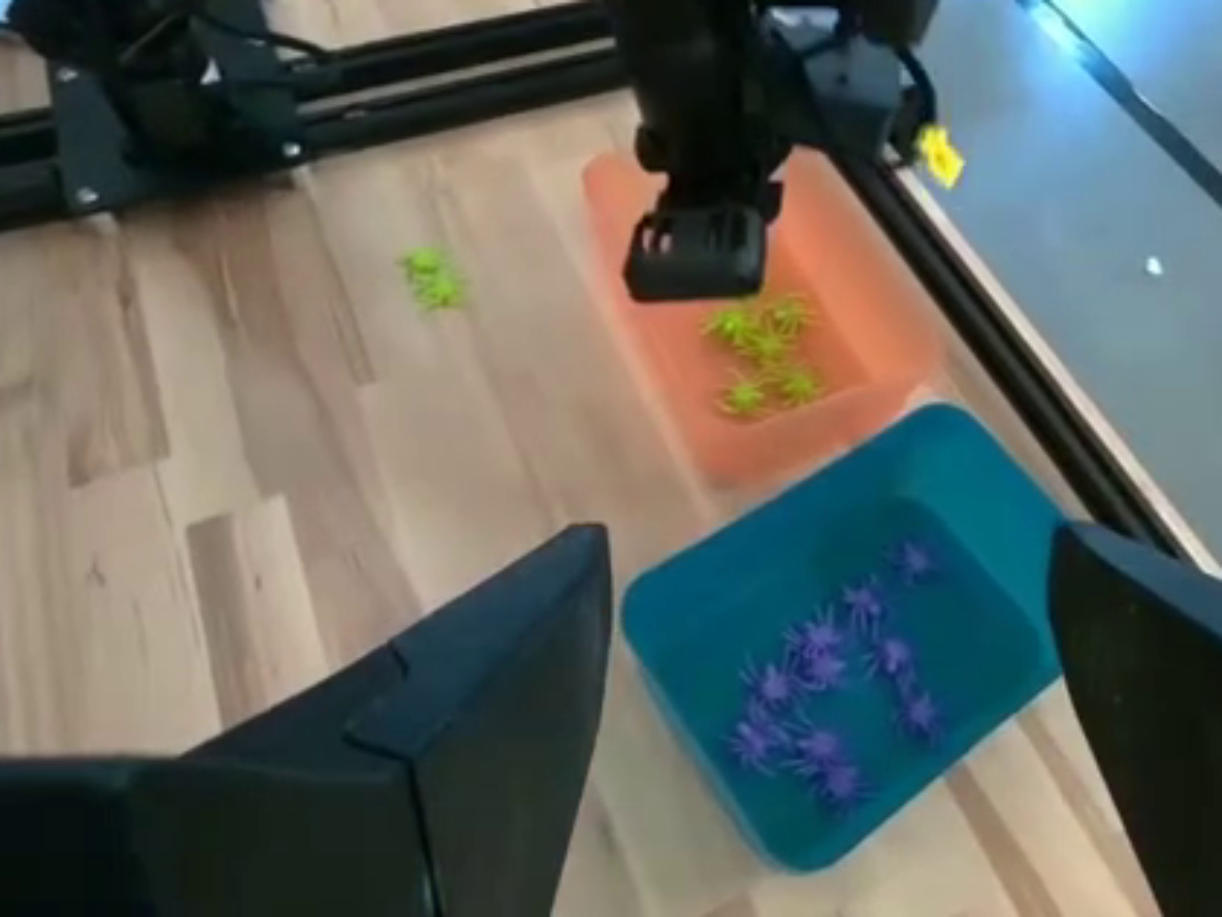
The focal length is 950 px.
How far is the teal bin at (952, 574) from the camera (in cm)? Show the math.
True size: about 18.7 cm
Edge pixels: (693, 748), (1053, 507)
Apparent size = sqrt((1053 - 693)^2 + (748 - 507)^2) = 433 px
Distance = focal length * true size / apparent size = 950 * 18.7 / 433 = 41.0 cm
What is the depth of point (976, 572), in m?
0.46
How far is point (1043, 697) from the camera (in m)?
0.43
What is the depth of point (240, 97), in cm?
53.5
